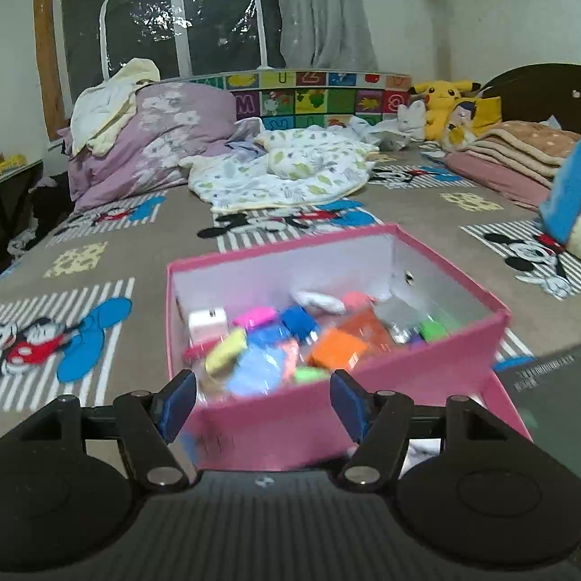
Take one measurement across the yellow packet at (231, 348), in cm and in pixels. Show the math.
Real span ≈ 5.0 cm
Edges: (206, 372), (246, 336)
Span in the image = √((246 − 206)² + (372 − 336)²) = 54 px
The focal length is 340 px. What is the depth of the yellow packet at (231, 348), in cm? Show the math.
Depth = focal length × real span ÷ span in the image = 340 × 5.0 ÷ 54 = 31.5 cm
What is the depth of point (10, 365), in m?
0.38
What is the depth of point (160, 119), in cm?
106.3
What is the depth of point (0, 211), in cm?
146.9
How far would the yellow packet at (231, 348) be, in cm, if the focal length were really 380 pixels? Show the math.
Depth = focal length × real span ÷ span in the image = 380 × 5.0 ÷ 54 = 35.2 cm
